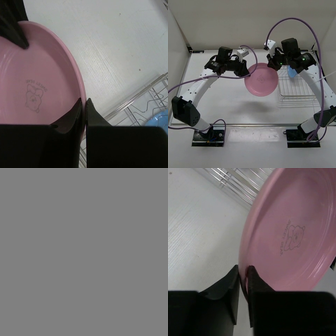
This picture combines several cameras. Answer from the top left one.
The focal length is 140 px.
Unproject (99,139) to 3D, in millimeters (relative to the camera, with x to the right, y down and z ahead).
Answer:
(3, 13, 31)

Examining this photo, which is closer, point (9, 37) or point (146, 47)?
point (9, 37)

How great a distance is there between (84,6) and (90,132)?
0.514 m

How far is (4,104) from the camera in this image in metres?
0.227

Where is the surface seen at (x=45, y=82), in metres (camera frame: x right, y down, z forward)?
(-0.052, -0.003, 0.190)

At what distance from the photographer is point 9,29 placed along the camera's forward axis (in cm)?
16.9

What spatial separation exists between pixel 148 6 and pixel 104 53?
0.238m

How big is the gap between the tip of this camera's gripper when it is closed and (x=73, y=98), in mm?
24

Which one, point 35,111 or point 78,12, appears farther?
point 78,12

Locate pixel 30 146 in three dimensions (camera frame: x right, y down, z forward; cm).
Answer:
(-1.2, 1.4, 3.1)

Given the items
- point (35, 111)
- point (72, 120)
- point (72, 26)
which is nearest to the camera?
point (72, 120)

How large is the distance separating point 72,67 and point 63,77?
0.029 m

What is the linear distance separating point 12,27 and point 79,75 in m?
0.101

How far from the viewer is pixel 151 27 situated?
1.570ft

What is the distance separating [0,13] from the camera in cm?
14.9

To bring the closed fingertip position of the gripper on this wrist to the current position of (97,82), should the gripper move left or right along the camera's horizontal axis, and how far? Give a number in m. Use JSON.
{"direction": "right", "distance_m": 0.044}

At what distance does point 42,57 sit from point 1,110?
0.117m

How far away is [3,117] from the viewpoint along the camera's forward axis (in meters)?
0.225

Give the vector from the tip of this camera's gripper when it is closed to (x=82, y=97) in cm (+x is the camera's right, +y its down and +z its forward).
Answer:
(-0.3, -0.6, -1.0)

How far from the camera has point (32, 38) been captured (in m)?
0.189

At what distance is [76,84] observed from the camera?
0.157 m

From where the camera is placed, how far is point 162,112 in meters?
0.435

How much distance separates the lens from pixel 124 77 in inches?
18.25

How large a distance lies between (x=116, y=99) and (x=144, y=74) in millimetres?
133

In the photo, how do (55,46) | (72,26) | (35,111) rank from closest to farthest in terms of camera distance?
(55,46) → (35,111) → (72,26)

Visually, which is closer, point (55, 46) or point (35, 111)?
point (55, 46)

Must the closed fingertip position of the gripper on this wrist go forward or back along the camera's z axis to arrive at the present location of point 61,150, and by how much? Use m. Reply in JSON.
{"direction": "back", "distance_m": 0.100}
